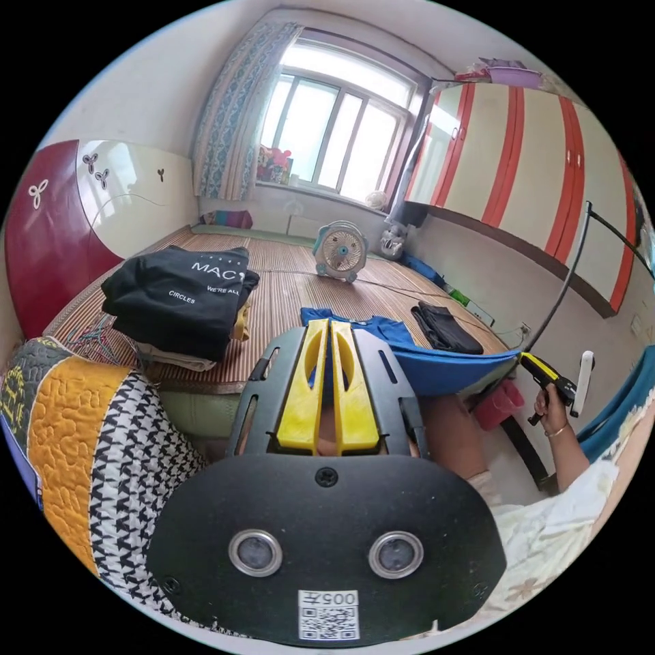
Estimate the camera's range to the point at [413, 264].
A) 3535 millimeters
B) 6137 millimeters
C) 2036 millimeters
C
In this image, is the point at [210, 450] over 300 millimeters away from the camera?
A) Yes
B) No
A
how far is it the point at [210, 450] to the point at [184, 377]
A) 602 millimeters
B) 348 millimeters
B
